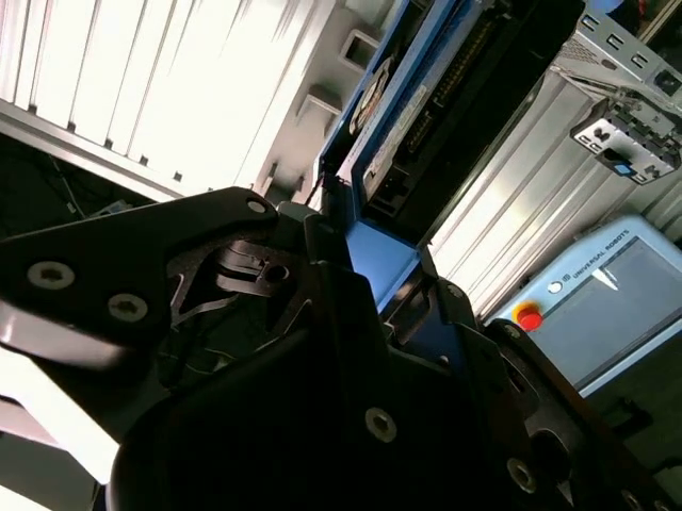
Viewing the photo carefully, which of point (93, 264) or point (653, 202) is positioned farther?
point (653, 202)

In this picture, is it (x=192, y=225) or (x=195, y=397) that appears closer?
(x=195, y=397)

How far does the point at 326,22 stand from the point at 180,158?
212mm

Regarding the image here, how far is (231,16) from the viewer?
1.311 ft

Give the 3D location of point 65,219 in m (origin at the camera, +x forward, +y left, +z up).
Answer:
(1.376, 0.902, 0.110)

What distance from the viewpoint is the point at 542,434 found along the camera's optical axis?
0.336 ft

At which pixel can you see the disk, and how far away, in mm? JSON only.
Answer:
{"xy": [427, 96], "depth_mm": 118}

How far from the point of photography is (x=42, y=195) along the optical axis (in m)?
1.335

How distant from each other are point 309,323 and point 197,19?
41.3 cm

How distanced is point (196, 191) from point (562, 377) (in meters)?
0.453

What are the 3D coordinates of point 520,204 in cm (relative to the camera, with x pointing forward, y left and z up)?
(50.8, -21.9, 5.9)

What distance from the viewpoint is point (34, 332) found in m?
0.061

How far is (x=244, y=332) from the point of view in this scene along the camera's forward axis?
63.43 inches

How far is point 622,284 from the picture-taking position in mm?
531

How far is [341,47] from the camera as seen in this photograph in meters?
0.410

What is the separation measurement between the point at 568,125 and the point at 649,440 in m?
2.258

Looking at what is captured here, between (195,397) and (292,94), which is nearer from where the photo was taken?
(195,397)

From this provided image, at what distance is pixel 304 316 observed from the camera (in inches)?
3.63
